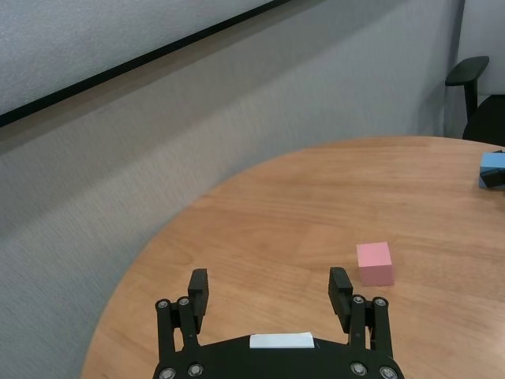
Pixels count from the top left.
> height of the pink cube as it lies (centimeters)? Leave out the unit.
3.1
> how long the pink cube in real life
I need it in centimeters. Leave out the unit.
4.2
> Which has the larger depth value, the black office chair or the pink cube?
black office chair
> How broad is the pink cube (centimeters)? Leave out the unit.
2.9
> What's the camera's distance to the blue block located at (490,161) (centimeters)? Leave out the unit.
35.6
